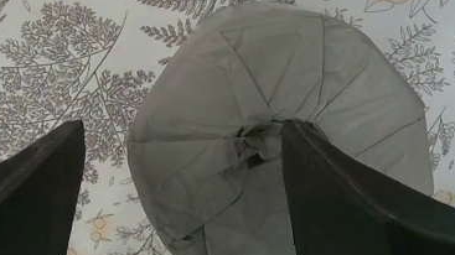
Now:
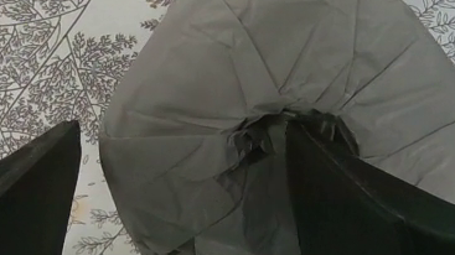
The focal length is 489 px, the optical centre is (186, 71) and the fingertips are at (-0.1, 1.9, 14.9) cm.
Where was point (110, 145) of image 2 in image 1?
[135, 151]
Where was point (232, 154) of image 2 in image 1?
[233, 156]
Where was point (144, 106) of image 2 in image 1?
[161, 119]
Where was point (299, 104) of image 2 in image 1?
[283, 114]
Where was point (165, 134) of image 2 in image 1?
[178, 140]
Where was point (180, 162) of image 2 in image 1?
[190, 163]
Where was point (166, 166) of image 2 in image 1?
[179, 166]
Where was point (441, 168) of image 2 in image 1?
[402, 163]
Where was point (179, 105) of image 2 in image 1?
[188, 117]
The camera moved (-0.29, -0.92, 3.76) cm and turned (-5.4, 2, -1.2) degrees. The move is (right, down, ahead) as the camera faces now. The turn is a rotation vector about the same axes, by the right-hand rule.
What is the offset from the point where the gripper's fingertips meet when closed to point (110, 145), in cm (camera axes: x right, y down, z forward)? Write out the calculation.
In image 1: (135, 151)
Lens distortion: small
Without the rotation = (135, 151) rotated by (5.4, -2, 1.2) degrees = (117, 103)
Shift in y = 103 - 145 = -42 px
Pixels from centre = 103 - 71 = 32 px
Depth = (focal length * move down - pixels from centre * move ahead) / shift = (489 * (-0.92) - 32 * 3.76) / (-42) = (-449.88 - 120.32) / (-42) = -570.2 / (-42) = 13.6 cm
Right of the camera = (x - centre x) * depth / focal length = (110 - 186) * 13.6 / 489 = -2.1 cm
Down from the camera = (y - centre y) * depth / focal length = (145 - 71) * 13.6 / 489 = 2.1 cm
Offset = (right, down, depth) - fingertips = (-2.1, 2.1, 13.6) - (-0.1, 1.9, 14.9) = (-2.0, 0.2, -1.3) cm
Between the fingers? yes
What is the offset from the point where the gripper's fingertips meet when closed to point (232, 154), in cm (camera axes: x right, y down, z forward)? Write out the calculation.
In image 1: (233, 156)
Lens distortion: small
Without the rotation = (233, 156) rotated by (5.4, -2, 1.2) degrees = (214, 110)
Shift in y = 110 - 154 = -44 px
Pixels from centre = 110 - 71 = 39 px
Depth = (focal length * move down - pixels from centre * move ahead) / shift = (489 * (-0.92) - 39 * 3.76) / (-44) = (-449.88 - 146.64) / (-44) = -596.52 / (-44) = 13.6 cm
Right of the camera = (x - centre x) * depth / focal length = (232 - 186) * 13.6 / 489 = 1.3 cm
Down from the camera = (y - centre y) * depth / focal length = (154 - 71) * 13.6 / 489 = 2.3 cm
Offset = (right, down, depth) - fingertips = (1.3, 2.3, 13.6) - (-0.1, 1.9, 14.9) = (1.4, 0.4, -1.3) cm
Between the fingers? yes
